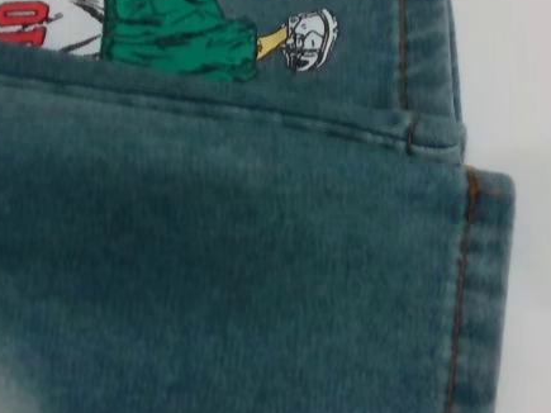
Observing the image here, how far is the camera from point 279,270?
0.815 ft

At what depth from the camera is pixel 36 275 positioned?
252mm

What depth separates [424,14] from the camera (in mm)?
278

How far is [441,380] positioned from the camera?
0.772 feet

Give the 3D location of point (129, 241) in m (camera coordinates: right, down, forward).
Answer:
(-0.048, 0.012, 0.254)

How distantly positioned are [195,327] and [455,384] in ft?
0.270

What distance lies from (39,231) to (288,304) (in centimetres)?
8.7

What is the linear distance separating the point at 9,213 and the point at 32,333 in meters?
0.042

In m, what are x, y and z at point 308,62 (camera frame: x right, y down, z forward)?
(0.012, -0.051, 0.275)

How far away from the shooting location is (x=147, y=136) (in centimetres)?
24.6

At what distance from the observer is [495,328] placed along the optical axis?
0.784ft

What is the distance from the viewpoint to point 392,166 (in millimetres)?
244

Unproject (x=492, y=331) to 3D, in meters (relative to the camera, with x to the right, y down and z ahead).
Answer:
(0.067, 0.039, 0.239)

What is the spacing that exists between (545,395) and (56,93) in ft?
0.610

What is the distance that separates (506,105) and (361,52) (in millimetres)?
53

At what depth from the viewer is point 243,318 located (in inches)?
9.61

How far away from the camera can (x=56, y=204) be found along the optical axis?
255 mm

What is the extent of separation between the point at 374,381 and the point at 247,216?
6.6cm
